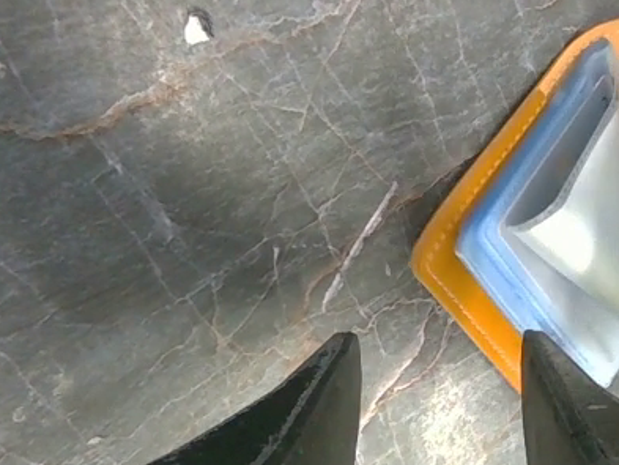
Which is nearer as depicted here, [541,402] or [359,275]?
[541,402]

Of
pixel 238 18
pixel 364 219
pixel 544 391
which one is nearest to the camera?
pixel 544 391

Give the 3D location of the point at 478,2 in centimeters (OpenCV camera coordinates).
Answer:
(3.9, -5.3, 15.5)

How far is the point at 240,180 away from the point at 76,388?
1.99 inches

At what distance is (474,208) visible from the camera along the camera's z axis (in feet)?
0.53

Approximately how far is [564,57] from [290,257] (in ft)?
0.29

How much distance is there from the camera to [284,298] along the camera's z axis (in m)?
0.16

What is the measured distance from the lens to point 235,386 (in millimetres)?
157

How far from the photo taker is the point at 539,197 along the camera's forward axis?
0.16 meters

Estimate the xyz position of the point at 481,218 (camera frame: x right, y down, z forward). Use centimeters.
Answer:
(4.1, -0.4, 16.0)

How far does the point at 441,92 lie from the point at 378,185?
2.6cm

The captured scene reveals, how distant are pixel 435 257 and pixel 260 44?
0.204ft

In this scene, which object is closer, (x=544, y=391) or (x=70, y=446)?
(x=544, y=391)

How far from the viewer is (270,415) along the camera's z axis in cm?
9.8

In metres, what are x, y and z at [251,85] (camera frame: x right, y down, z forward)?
(-0.010, -0.028, 0.137)

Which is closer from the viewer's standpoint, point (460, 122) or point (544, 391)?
point (544, 391)

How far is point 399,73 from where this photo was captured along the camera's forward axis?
0.15 meters

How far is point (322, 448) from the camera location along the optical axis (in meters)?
0.10

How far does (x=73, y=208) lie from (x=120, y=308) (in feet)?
0.07

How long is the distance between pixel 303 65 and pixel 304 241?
3.8 centimetres

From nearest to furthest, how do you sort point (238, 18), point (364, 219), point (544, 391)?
point (544, 391), point (238, 18), point (364, 219)

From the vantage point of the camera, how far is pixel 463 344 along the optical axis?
0.616ft

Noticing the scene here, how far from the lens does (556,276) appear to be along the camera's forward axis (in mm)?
178
